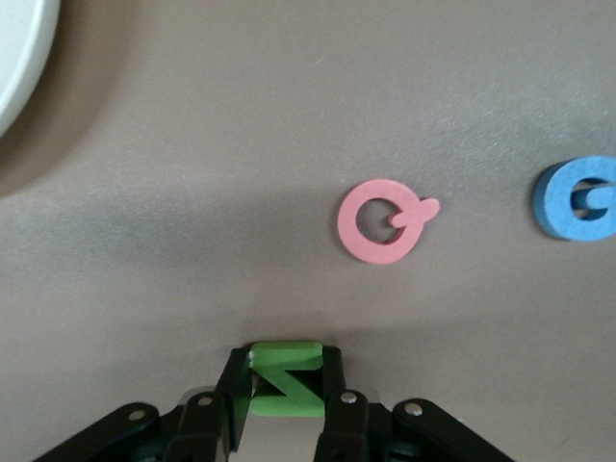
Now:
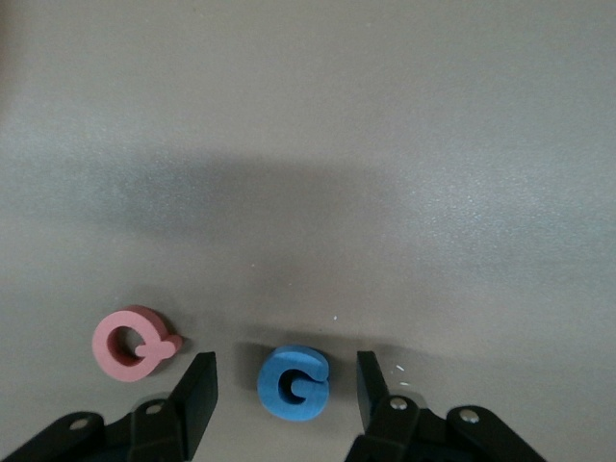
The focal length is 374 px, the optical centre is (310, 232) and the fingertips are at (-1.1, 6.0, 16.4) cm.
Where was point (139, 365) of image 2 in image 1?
[399, 239]
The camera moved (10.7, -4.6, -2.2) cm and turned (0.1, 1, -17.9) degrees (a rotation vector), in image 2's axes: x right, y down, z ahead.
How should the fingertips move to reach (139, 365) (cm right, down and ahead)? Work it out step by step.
In image 1: (399, 239)
Lens distortion: small
With the camera's turn undone = (399, 239) rotated by (-0.1, -1, 17.9) degrees = (386, 266)
Shift in x = 386 - 139 = 247 px
Pixels from centre = 386 - 310 = 76 px
Depth = (focal length * move right - pixels from centre * move ahead) / shift = (374 * 10.7 - 76 * (-2.2)) / 247 = (4001.8 - (-167.2)) / 247 = 4169 / 247 = 16.9 cm
Right of the camera = (x - centre x) * depth / focal length = (139 - 310) * 16.9 / 374 = -7.7 cm
Down from the camera = (y - centre y) * depth / focal length = (365 - 232) * 16.9 / 374 = 6.0 cm
From the fingertips = (right, down, depth) - fingertips = (-7.7, 6.0, 16.9) - (-1.1, 6.0, 16.4) = (-6.6, 0.0, 0.5) cm
If I closed now, would that point be between the fingertips? no
